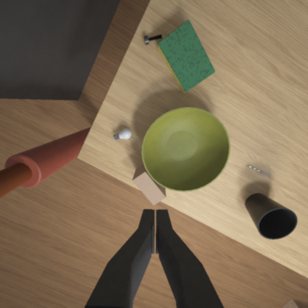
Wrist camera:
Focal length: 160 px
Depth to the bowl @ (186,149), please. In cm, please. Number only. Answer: 39.5
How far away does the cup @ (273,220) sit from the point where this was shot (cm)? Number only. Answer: 40.7
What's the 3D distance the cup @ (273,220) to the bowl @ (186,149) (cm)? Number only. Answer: 28.2
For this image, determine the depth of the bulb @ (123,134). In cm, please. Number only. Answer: 36.6
